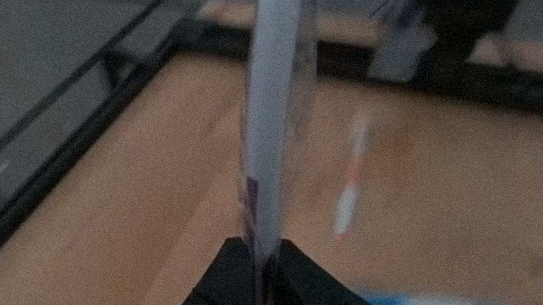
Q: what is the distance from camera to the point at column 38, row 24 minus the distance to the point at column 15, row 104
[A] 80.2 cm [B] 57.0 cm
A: [B] 57.0 cm
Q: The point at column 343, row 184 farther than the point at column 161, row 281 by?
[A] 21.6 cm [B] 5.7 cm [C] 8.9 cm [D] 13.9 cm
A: [C] 8.9 cm
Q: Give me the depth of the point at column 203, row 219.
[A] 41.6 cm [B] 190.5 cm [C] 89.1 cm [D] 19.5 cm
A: [A] 41.6 cm
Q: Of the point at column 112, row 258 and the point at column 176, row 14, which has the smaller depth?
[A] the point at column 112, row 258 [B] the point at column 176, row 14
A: [A] the point at column 112, row 258
